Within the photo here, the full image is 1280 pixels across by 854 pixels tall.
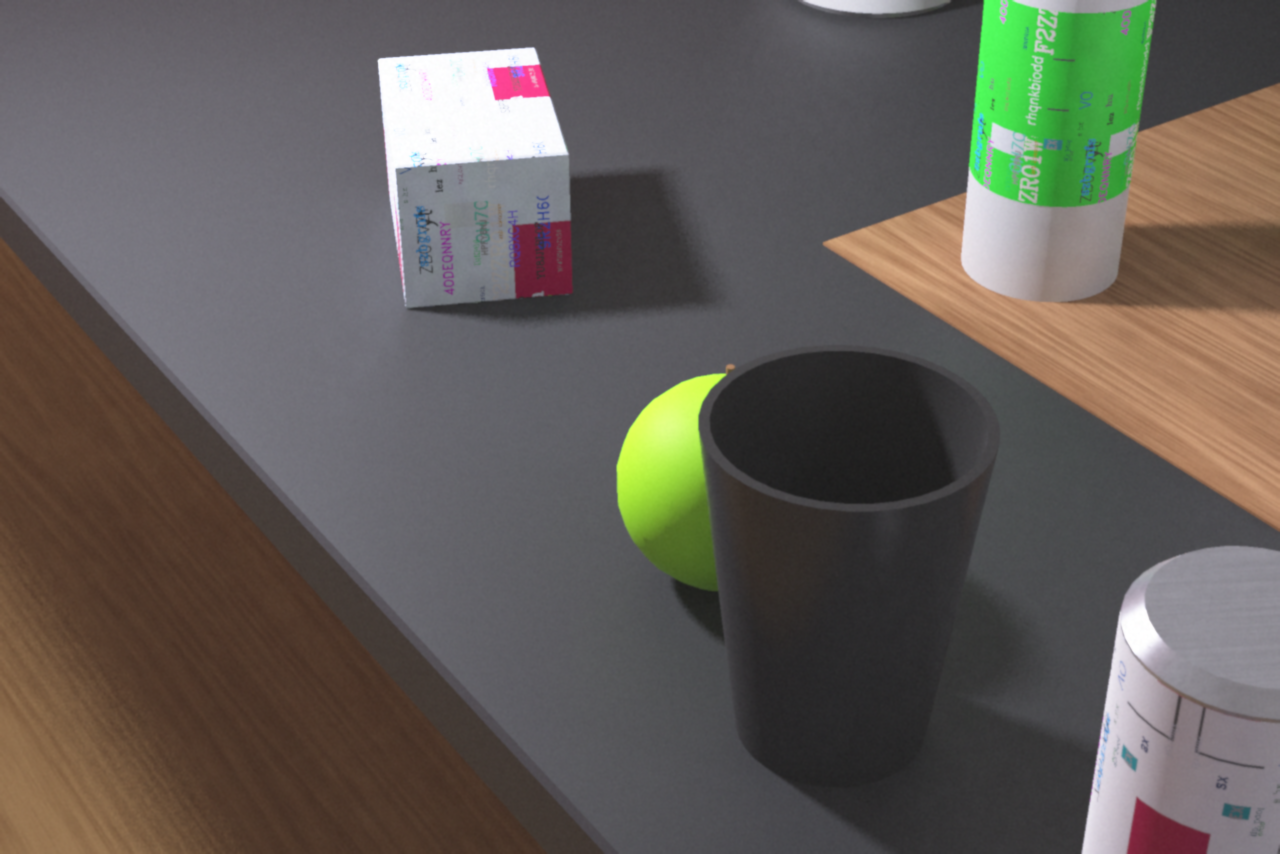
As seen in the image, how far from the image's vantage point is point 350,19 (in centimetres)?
100.8

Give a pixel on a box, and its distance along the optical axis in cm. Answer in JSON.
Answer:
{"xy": [476, 178], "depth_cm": 74.7}

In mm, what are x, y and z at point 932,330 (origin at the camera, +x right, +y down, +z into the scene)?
(108, -36, 757)

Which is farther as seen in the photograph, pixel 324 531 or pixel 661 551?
pixel 324 531

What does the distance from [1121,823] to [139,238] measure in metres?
0.523

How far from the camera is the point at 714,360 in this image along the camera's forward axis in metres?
0.741

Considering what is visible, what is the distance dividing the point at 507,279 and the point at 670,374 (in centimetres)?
8.1

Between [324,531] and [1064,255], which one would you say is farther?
[1064,255]

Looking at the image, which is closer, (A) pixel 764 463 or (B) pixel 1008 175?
(A) pixel 764 463

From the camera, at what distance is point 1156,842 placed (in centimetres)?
41.4

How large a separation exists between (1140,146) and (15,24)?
540mm

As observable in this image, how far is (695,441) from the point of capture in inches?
23.40

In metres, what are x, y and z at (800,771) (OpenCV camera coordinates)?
(0.043, 0.093, 0.556)

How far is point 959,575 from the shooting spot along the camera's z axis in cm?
52.7

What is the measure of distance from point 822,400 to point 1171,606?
0.549ft

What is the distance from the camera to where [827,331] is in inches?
29.81

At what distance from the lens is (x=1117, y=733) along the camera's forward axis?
41.6cm

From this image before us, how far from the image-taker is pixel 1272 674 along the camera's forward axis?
0.390 m
